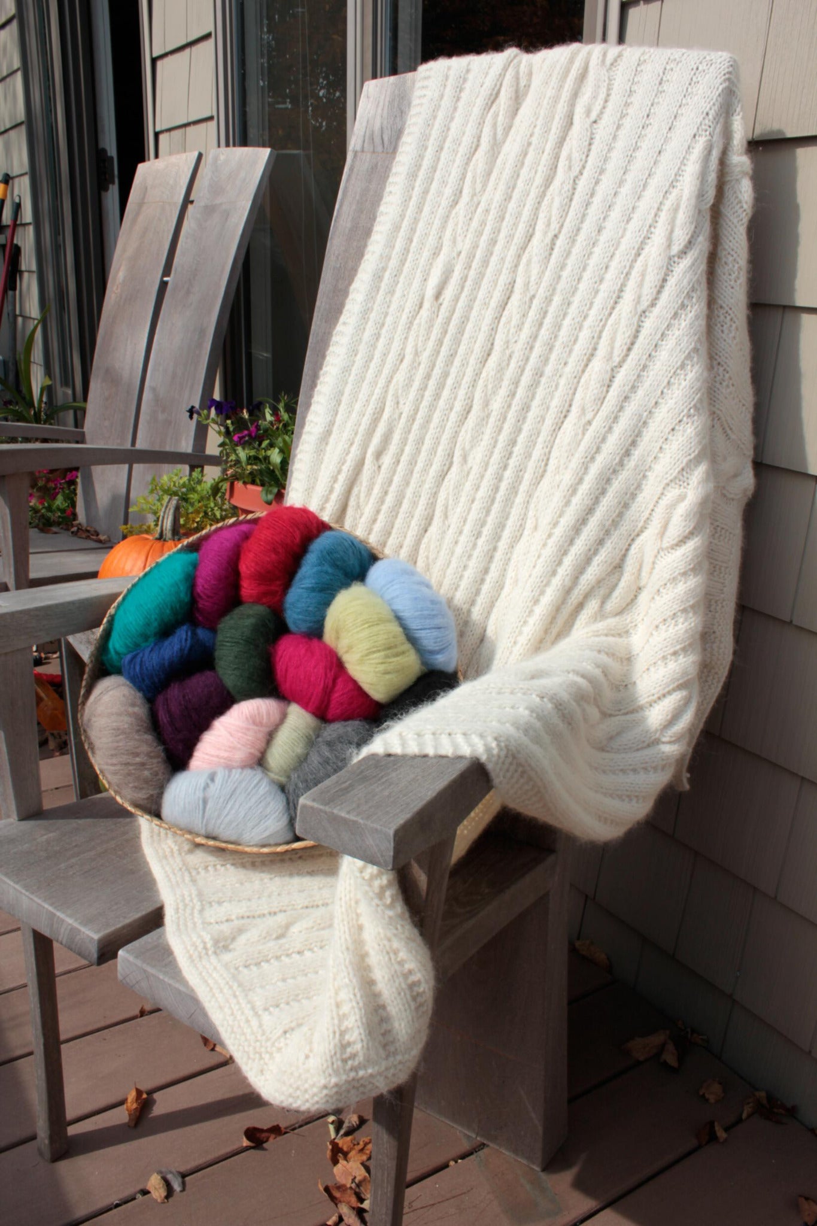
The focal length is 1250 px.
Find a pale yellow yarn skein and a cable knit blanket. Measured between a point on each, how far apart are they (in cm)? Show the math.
Pale yellow yarn skein: at (371, 643), depth ≈ 118.6 cm
Cable knit blanket: at (511, 509), depth ≈ 133.3 cm
Gap in the image plane ≈ 20.1 cm
Depth gap = 133.3 - 118.6 = 14.7 cm
Distance = √(gap in the image plane² + depth gap²) = √(20.1² + 14.7²) = 24.9 cm
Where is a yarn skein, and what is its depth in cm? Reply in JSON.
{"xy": [125, 743], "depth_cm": 119.9}
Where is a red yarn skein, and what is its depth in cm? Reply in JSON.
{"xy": [276, 554], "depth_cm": 125.0}
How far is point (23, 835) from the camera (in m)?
1.25
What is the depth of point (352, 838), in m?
0.88
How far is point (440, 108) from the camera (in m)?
1.41
